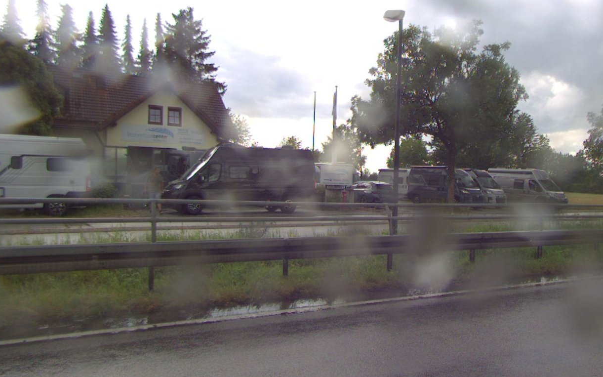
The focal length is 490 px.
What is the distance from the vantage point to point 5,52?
1977cm

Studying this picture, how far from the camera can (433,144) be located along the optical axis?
4935 cm

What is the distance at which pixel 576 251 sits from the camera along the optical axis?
33.7 ft

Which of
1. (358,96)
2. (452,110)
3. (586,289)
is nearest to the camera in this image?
(586,289)

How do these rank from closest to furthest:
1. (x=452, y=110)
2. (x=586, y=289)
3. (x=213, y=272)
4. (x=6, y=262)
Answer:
(x=6, y=262)
(x=213, y=272)
(x=586, y=289)
(x=452, y=110)

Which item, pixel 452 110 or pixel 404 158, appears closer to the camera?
pixel 452 110

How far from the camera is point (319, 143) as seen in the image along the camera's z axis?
242ft

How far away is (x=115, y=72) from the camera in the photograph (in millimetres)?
34771

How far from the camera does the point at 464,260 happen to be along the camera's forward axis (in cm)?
919

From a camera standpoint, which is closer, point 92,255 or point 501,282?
point 92,255

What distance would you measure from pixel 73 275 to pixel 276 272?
2.96 m

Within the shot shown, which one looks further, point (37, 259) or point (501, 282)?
point (501, 282)

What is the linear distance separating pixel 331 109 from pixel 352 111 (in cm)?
159

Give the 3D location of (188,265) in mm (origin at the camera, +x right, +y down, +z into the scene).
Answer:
(-1837, 1215, 8260)

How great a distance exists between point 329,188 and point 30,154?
43.6 ft

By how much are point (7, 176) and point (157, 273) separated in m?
11.6

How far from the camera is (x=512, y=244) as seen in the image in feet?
34.4

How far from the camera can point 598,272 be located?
365 inches

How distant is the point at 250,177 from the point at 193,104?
1299cm

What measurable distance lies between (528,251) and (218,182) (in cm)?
1271

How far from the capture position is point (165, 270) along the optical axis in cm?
789

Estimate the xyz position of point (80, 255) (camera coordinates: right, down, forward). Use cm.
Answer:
(-267, 79, 628)

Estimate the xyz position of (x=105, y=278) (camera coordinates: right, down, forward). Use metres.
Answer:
(-2.82, 1.27, 7.45)
